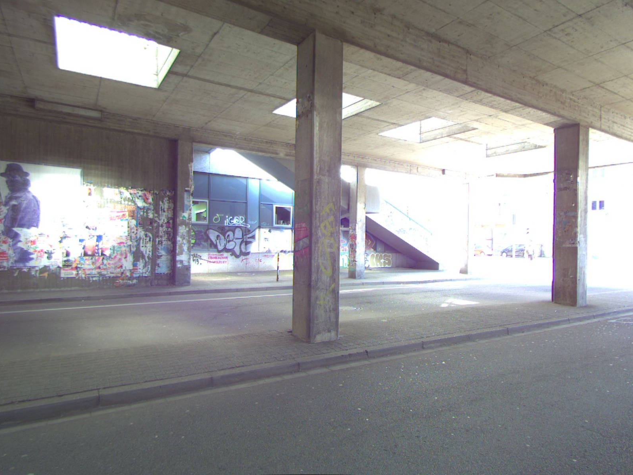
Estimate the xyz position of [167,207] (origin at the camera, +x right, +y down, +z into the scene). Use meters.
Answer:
(-4.72, -0.91, 12.22)

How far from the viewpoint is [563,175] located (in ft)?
30.1

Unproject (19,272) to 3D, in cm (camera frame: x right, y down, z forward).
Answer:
(-790, 89, 1021)

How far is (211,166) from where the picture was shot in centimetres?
1636

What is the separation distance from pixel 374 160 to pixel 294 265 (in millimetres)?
11912

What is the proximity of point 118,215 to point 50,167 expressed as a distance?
205 centimetres

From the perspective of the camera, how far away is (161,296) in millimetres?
10160

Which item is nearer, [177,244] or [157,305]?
[157,305]

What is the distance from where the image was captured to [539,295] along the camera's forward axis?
10.4 m

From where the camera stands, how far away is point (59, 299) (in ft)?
31.5

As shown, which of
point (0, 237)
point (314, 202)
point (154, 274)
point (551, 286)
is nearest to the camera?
point (314, 202)

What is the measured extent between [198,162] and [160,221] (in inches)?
185

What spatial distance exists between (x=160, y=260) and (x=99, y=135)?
153 inches

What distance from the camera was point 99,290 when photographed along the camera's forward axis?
10345mm

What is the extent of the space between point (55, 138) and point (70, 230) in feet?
8.05

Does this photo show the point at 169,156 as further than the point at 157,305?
Yes

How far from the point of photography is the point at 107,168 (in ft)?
37.1

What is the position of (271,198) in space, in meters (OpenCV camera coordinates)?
(-2.09, -1.71, 17.92)

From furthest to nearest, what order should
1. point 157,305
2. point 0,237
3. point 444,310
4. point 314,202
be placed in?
point 0,237, point 157,305, point 444,310, point 314,202

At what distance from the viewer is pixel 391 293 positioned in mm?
11109

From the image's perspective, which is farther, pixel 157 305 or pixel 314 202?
pixel 157 305

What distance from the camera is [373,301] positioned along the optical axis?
942 centimetres

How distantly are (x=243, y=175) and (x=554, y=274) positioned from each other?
40.4 ft
